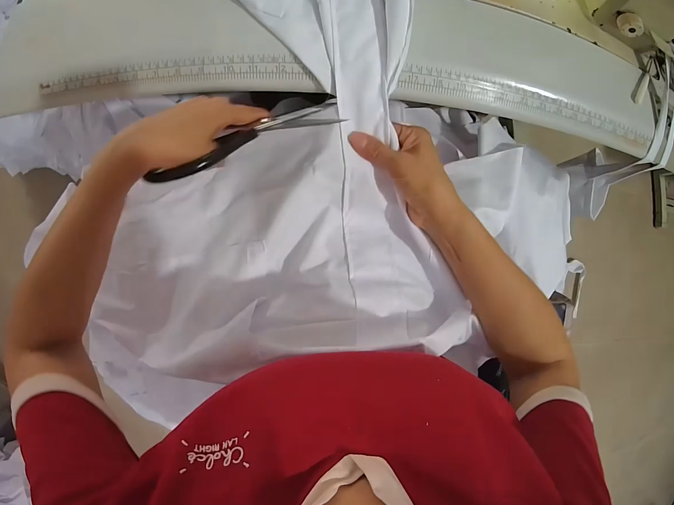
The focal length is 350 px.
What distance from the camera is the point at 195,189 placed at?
1.214 ft

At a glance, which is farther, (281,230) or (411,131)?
(281,230)

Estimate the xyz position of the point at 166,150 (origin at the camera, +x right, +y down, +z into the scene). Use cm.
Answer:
(-12.5, -7.6, 23.1)

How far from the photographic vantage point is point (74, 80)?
277mm

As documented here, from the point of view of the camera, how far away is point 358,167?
12.69 inches

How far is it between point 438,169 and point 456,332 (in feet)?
0.486

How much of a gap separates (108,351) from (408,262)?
496 mm

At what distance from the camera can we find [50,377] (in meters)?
0.187

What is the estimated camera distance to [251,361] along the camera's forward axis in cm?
30.3

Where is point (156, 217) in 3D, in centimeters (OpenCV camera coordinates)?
(-20.6, -4.0, 36.4)

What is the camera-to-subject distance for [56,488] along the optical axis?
12.6 cm

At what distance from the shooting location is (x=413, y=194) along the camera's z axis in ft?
0.991

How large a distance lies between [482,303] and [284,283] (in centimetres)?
20.5

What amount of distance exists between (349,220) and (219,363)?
0.195 meters

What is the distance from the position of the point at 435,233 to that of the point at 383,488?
22.4 cm

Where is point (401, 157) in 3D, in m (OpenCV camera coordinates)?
(0.058, -0.081, 0.296)

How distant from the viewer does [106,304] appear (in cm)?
35.5

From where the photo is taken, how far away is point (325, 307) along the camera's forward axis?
323 millimetres

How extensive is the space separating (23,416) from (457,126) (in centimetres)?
57.4
